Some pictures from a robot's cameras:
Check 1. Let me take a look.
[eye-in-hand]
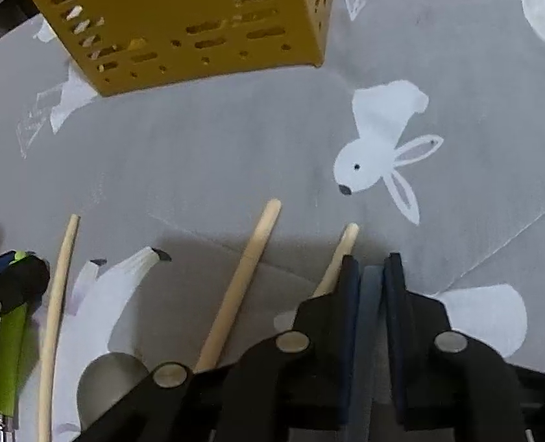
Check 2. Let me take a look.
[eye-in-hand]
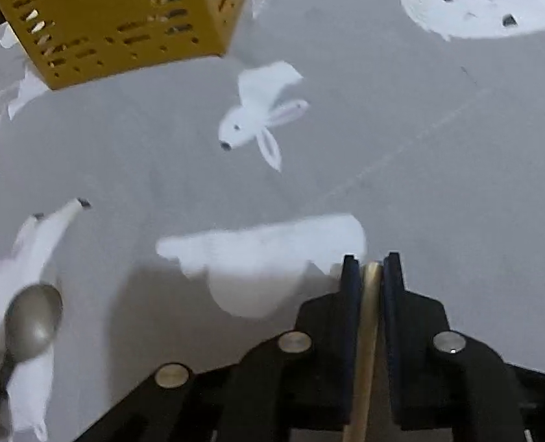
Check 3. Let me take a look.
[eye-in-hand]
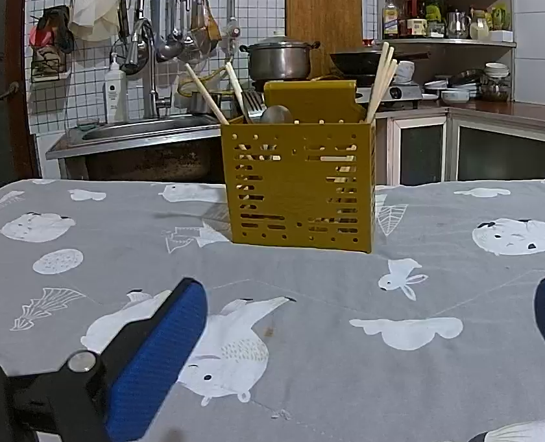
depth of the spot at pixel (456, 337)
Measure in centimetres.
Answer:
About 25.2 cm
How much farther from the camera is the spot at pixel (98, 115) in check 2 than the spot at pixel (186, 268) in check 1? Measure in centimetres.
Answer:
6.7 cm
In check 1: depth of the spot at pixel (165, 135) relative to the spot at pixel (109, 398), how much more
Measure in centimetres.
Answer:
About 5.6 cm
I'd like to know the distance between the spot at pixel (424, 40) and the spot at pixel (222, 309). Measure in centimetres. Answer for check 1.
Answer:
About 15.0 cm
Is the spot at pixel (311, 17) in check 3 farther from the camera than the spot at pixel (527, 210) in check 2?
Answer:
Yes
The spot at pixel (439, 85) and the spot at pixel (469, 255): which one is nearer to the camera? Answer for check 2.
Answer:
The spot at pixel (469, 255)
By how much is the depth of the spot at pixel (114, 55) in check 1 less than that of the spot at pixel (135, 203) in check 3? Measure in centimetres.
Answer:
35.7 cm
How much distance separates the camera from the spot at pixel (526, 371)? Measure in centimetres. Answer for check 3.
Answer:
About 20.4 cm
